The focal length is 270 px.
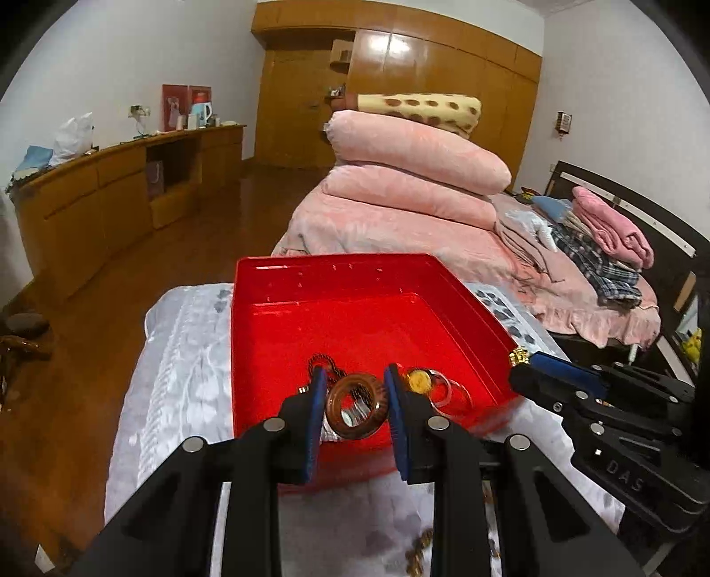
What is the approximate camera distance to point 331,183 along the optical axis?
0.850 metres

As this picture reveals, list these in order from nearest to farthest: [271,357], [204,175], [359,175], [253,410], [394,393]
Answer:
[394,393] → [253,410] → [271,357] → [359,175] → [204,175]

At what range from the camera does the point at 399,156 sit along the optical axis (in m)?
0.764

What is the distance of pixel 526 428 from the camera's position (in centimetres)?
22.4

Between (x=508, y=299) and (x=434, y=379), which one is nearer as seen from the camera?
(x=434, y=379)

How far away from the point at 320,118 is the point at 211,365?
364.8 cm

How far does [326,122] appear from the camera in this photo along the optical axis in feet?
9.697

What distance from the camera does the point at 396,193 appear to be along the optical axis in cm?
83.0

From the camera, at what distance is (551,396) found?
10.3 cm

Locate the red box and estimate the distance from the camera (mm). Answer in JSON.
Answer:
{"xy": [284, 337], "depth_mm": 286}

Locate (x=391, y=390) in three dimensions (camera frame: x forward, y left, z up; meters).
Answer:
(0.103, -0.014, -0.035)

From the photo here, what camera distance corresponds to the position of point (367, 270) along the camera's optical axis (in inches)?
13.33

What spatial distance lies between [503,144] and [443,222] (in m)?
2.822

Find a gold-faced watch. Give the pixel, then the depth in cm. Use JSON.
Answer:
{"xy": [420, 381], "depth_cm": 24.4}

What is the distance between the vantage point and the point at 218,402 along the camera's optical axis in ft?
0.673

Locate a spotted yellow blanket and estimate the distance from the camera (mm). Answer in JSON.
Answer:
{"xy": [422, 109], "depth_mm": 717}

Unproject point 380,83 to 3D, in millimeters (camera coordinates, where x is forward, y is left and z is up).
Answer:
(2308, -282, 2447)

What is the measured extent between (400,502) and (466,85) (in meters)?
3.567

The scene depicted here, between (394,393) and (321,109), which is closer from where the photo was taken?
(394,393)

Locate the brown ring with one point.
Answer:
(356, 407)

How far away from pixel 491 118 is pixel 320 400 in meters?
3.595
